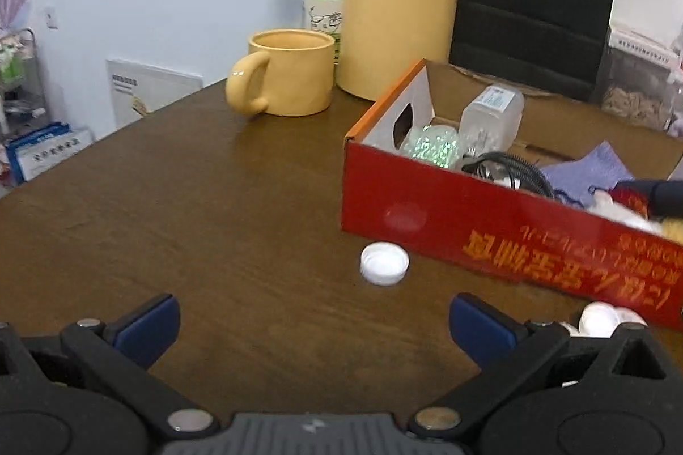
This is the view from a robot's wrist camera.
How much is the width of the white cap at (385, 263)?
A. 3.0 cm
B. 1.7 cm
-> A. 3.0 cm
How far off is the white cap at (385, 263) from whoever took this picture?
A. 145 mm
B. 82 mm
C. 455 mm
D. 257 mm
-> D. 257 mm
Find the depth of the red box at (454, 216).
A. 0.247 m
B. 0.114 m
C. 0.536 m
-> A. 0.247 m
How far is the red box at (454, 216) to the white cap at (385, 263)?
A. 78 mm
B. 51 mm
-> B. 51 mm
